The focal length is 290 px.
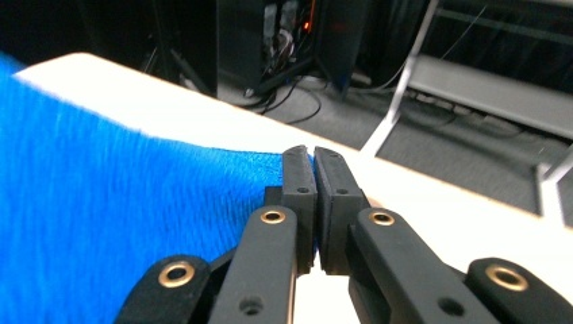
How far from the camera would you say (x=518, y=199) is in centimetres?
124.7

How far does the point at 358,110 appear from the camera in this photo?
1695 mm

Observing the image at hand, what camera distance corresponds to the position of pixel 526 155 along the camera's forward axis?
1.48 meters

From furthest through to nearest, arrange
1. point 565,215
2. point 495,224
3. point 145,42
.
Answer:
point 145,42, point 565,215, point 495,224

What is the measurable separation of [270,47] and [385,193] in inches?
57.10

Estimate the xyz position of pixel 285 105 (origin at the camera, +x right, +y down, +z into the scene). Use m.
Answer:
(-0.001, -0.316, 1.666)

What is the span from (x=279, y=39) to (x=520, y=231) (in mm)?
1593

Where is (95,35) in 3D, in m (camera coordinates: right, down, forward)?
(-0.794, -0.525, 1.213)

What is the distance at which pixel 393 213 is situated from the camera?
0.237ft

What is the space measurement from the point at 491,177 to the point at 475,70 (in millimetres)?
489

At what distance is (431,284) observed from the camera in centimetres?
5.0

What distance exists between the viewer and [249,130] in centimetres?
37.7

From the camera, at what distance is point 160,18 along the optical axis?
4.225 ft

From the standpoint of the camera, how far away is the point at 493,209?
0.993 feet

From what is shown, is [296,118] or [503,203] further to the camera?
[296,118]

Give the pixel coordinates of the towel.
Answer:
[102, 203]

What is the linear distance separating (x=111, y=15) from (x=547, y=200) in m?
1.99

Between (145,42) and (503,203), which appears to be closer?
(503,203)
